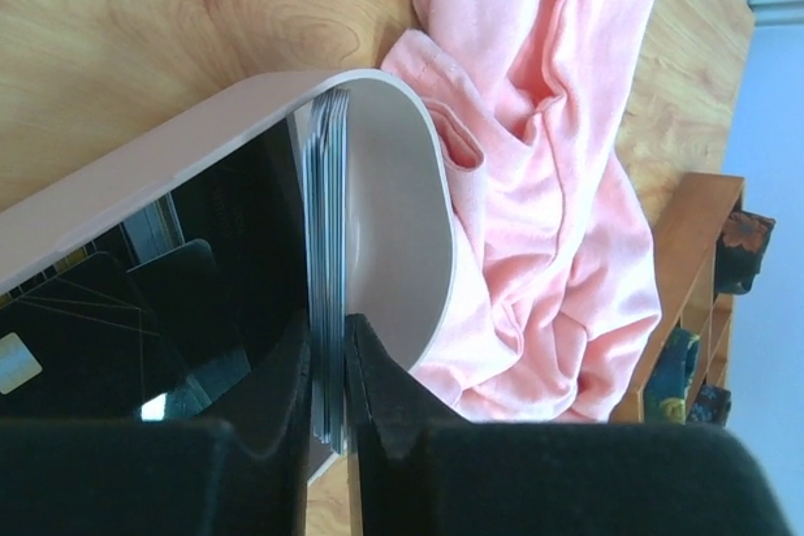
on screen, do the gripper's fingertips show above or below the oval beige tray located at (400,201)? below
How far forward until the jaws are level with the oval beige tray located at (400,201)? 4.5 centimeters
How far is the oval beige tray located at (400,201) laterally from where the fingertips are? right 2.0 centimeters
